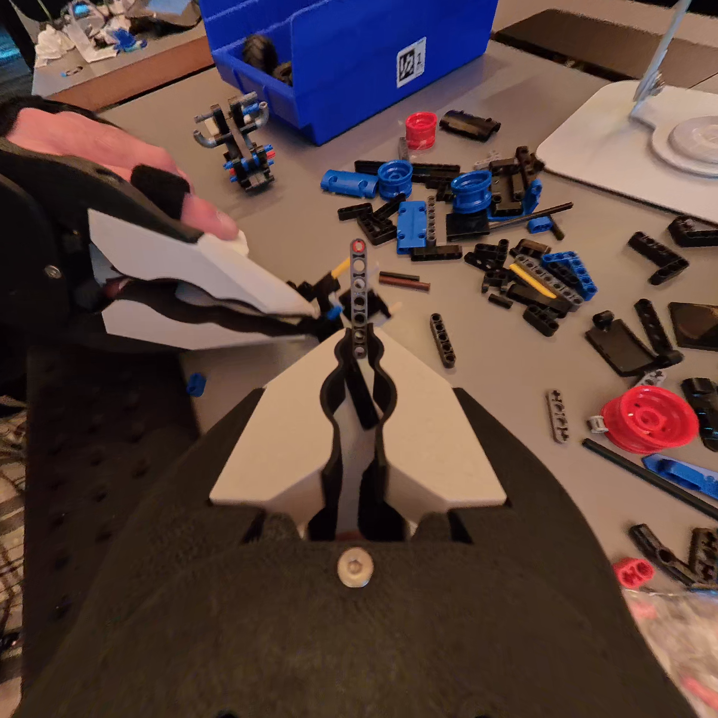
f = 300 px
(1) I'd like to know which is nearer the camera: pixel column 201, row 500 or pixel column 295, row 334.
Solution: Pixel column 201, row 500 is in front.
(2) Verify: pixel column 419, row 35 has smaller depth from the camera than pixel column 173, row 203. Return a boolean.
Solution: false
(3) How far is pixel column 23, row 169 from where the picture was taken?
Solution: Maybe 0.112 m.
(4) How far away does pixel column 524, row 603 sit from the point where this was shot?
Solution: 0.046 m.
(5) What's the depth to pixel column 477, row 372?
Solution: About 0.190 m from the camera.
